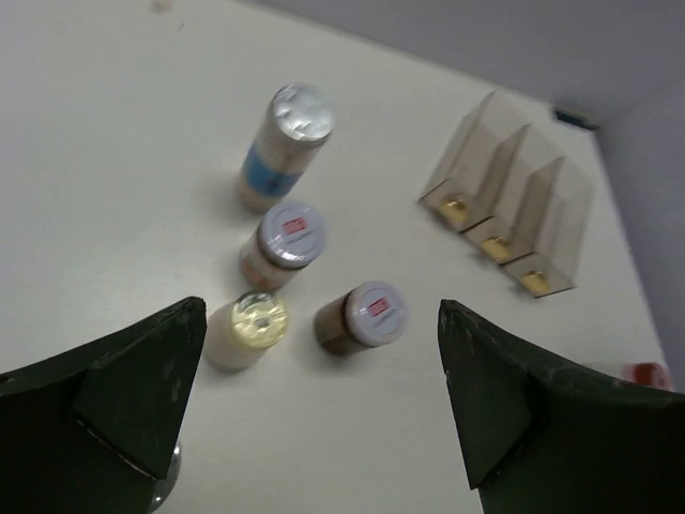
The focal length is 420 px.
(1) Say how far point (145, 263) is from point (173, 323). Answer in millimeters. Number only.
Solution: 321
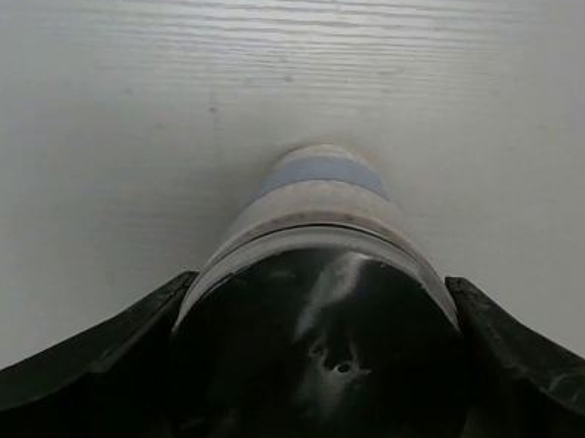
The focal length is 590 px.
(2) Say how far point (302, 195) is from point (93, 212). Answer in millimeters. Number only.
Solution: 151
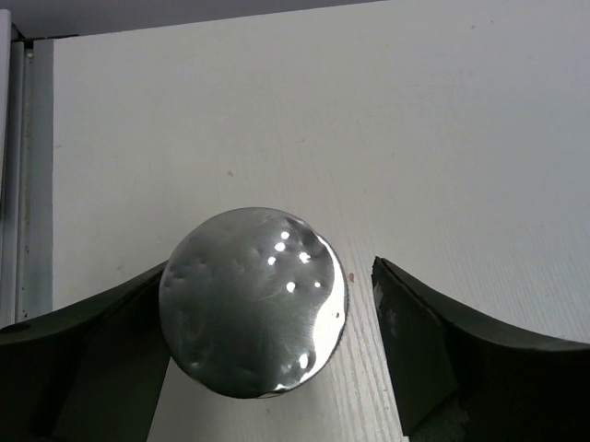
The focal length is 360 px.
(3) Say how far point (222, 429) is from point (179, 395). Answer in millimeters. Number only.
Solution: 35
